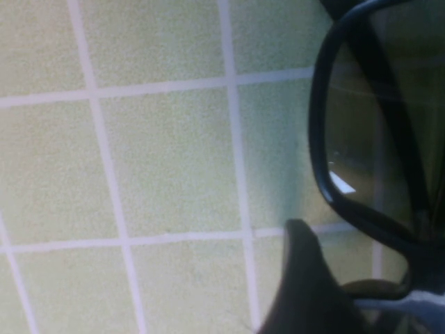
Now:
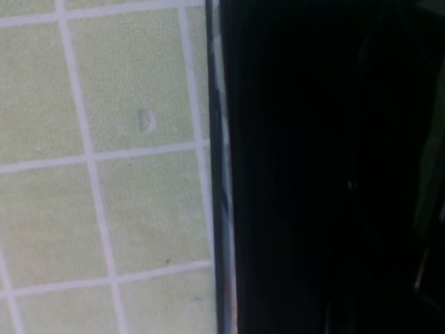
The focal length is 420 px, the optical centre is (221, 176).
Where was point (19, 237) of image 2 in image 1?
out of view
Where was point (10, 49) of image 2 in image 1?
out of view
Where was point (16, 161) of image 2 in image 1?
out of view
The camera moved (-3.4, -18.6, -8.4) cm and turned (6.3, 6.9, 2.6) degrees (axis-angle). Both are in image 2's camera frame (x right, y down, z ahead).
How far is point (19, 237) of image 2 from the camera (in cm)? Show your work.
In image 1: out of view, so can't triangulate
Depth: about 15.5 cm
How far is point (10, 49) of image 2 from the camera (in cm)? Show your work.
In image 1: out of view, so can't triangulate
Depth: about 14.0 cm
